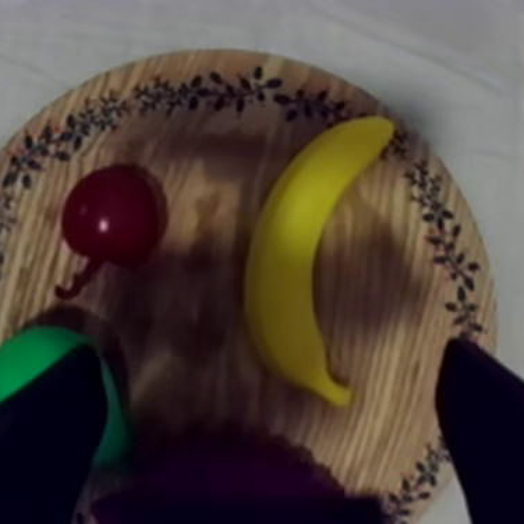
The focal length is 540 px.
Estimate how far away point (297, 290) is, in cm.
25.0
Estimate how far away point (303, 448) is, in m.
0.280
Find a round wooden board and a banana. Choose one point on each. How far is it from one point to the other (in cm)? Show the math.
Round wooden board: pixel (206, 114), depth ≈ 26.7 cm
Banana: pixel (343, 149), depth ≈ 25.2 cm
Difference in the image plane ≈ 7.1 cm
Depth difference = 26.7 - 25.2 = 1.5 cm
Total distance = √(difference in the image plane² + depth difference²) = √(7.1² + 1.5²) = 7.3 cm
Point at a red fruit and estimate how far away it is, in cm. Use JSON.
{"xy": [113, 208], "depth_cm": 22.4}
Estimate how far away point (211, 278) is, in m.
0.273
